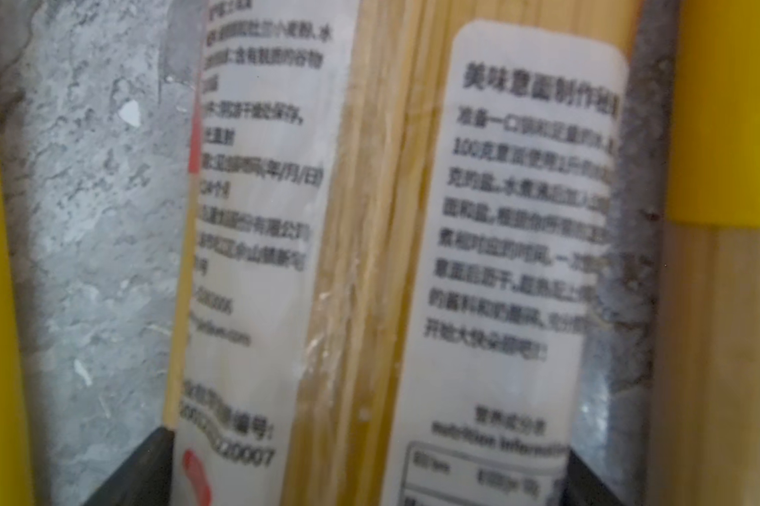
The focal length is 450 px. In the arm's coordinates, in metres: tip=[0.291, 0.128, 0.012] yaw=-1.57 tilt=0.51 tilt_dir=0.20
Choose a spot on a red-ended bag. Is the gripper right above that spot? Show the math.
Red-ended bag: pixel (382, 164)
Where the gripper would land: (357, 437)
Offset right in the picture ≈ 0.006 m
Offset up in the picture ≈ 0.055 m
Picture right, in the arm's axes = (cos(yaw), sin(yaw)) = (cos(-1.57), sin(-1.57)) = (0.001, -1.000)
Picture up, in the arm's axes = (-sin(yaw), cos(yaw)) = (1.000, 0.001)
Move = offset right × picture right + offset up × picture up = 0.006 × (0.001, -1.000) + 0.055 × (1.000, 0.001) = (0.055, -0.006) m
Goal = tip + move = (0.291, 0.128) + (0.055, -0.006) = (0.346, 0.122) m
Distance to move = √(0.055² + (-0.006)²) = 0.055 m
Lined up (within 0.02 m)? 0.055 ≥ 0.02, so no
